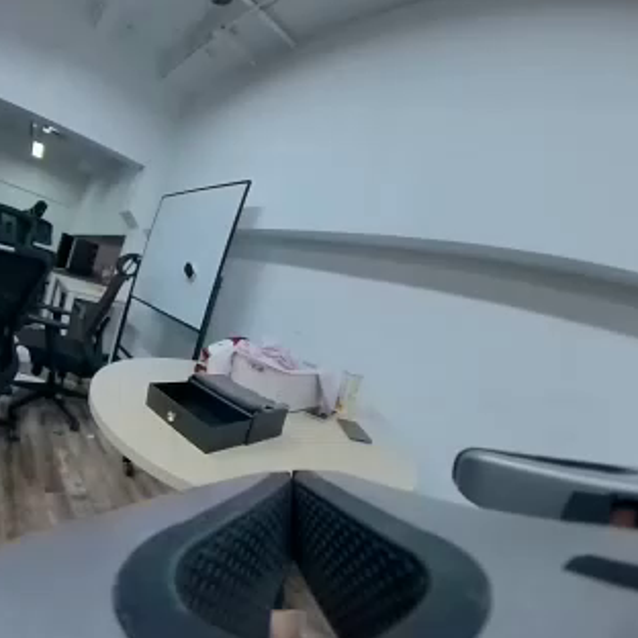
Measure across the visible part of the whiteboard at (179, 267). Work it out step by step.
Real size ≈ 88.1 cm
Edge pixels: (164, 314), (207, 188)
Size in pixels = √((207 − 164)² + (314 − 188)²) = 133 px
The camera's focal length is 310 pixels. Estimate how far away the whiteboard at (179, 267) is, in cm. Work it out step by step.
Distance = focal length × real size / size in pixels = 310 × 88.1 / 133 = 205.3 cm
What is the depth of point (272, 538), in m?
0.090
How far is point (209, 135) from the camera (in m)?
2.465
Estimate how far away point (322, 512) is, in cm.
8.8
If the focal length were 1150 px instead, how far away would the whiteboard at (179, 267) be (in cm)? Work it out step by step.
Distance = focal length × real size / size in pixels = 1150 × 88.1 / 133 = 761.8 cm
